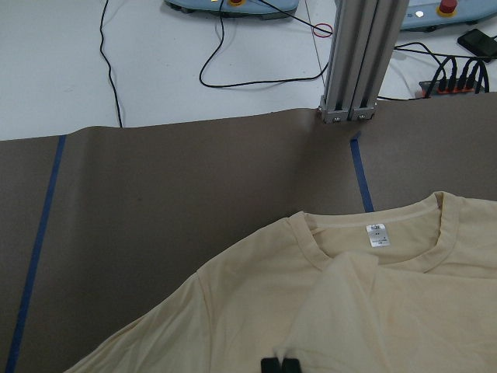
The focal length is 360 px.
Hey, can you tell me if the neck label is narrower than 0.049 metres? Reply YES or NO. YES
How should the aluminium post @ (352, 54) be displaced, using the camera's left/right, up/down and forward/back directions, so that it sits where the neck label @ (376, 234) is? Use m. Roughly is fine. 0.03 metres right, 0.20 metres down and 0.02 metres forward
